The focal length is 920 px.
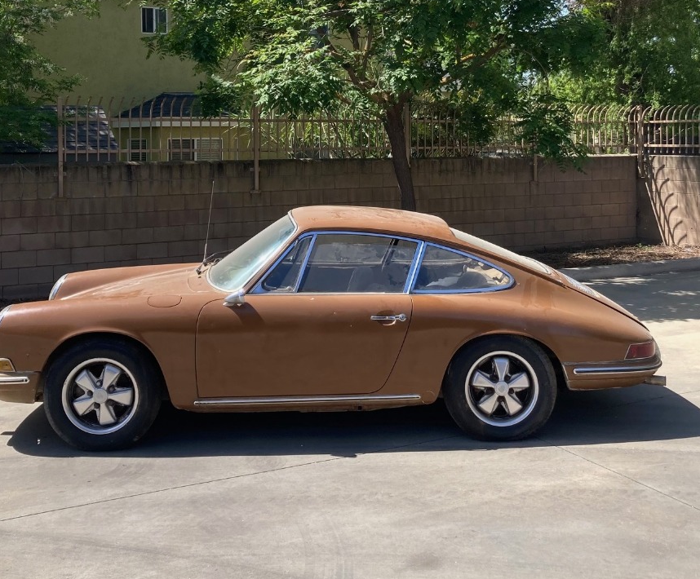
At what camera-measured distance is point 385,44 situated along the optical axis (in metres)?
11.2

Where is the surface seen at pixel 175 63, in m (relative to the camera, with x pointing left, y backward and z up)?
(4.58, -24.36, 5.96)

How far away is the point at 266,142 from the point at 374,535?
8674 mm

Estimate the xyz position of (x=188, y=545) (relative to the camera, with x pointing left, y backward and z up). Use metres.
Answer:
(0.77, -4.38, -1.22)

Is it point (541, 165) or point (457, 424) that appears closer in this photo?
point (457, 424)

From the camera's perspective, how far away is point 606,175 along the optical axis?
50.6 feet

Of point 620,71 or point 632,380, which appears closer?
point 632,380

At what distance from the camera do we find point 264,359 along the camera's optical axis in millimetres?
5660

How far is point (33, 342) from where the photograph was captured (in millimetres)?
5526

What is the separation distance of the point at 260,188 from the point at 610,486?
26.7 ft

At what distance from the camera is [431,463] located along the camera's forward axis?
18.1 ft

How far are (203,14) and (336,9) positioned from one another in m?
1.71

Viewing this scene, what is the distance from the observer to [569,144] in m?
13.0

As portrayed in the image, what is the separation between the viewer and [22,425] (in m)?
6.27

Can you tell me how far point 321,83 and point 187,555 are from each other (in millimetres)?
7364

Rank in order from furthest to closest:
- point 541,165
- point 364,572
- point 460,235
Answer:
point 541,165 → point 460,235 → point 364,572

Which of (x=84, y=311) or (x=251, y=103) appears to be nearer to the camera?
(x=84, y=311)

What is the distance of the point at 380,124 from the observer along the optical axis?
13.4 m

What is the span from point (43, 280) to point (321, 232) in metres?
6.22

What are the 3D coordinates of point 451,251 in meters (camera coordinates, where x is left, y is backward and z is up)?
(-0.66, -6.02, 0.25)

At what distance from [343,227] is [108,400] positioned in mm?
1819

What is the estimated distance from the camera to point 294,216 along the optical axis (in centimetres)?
632

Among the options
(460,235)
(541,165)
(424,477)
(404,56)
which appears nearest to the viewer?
(424,477)
